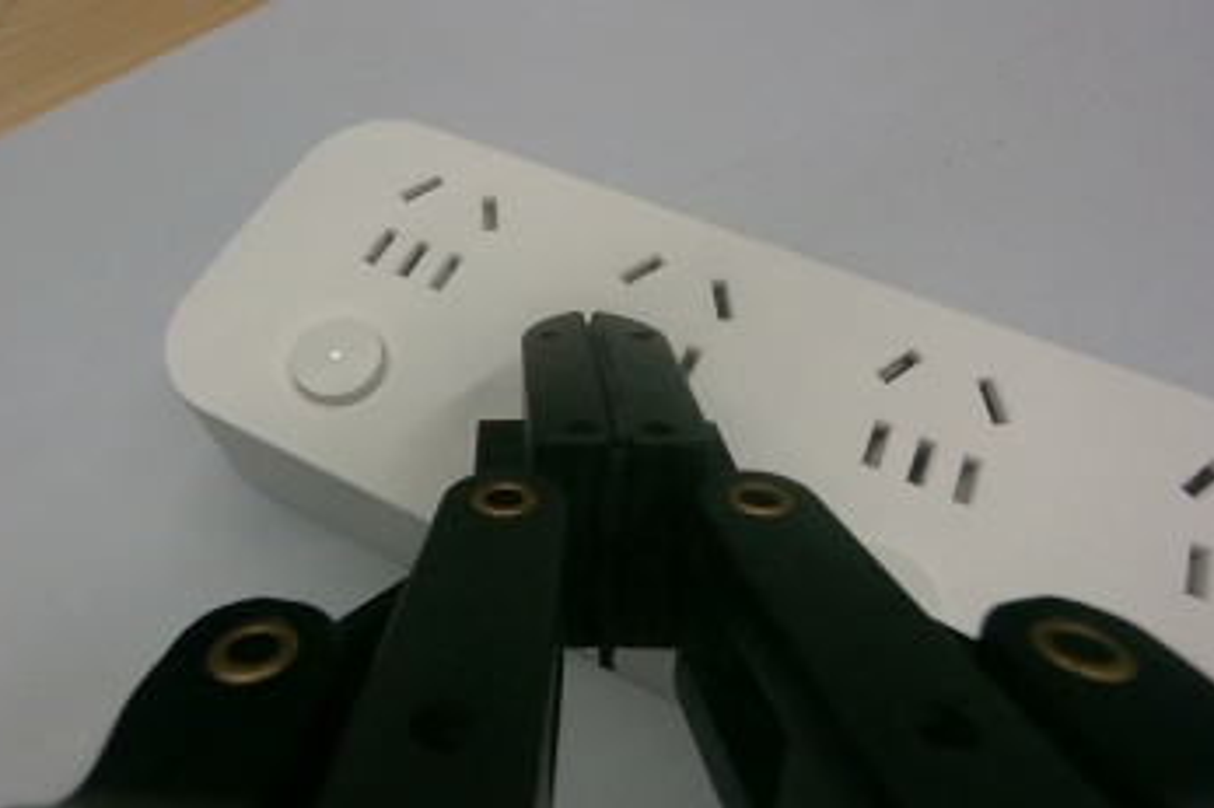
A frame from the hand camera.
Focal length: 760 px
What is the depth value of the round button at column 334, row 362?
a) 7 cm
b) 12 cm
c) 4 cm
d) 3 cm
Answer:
b
